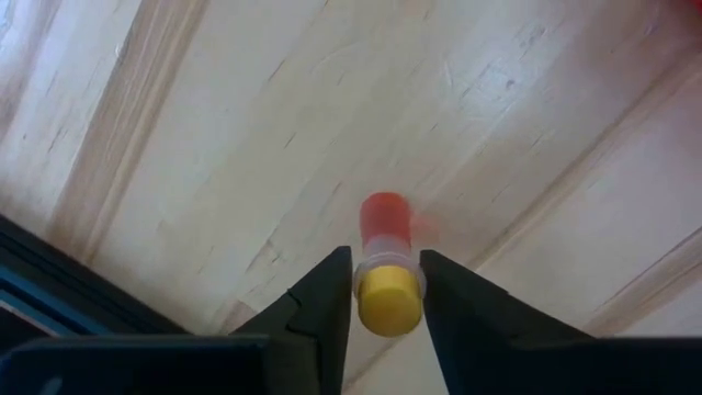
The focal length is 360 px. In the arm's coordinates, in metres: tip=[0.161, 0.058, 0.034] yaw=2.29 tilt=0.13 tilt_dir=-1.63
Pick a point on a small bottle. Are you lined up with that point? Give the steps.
Small bottle: pixel (385, 263)
Going straight down, the gripper lands at: (386, 262)
Offset right in the image ≈ 0.000 m
Offset up in the image ≈ 0.008 m
Image right, in the arm's axes = (cos(yaw), sin(yaw)) = (cos(2.29), sin(2.29)) = (-0.659, 0.752)
Image up, in the arm's axes = (-sin(yaw), cos(yaw)) = (-0.752, -0.659)
Move = offset right * image right + offset up * image up = 0.000 * (-0.659, 0.752) + 0.008 * (-0.752, -0.659) = (-0.006, -0.005) m
Goal = tip + move = (0.161, 0.058) + (-0.006, -0.005) = (0.155, 0.053) m
Length of the move = sqrt((-0.006)^2 + (-0.005)^2) = 0.008 m
Lined up (within 0.02 m)? 0.008 < 0.02, so yes
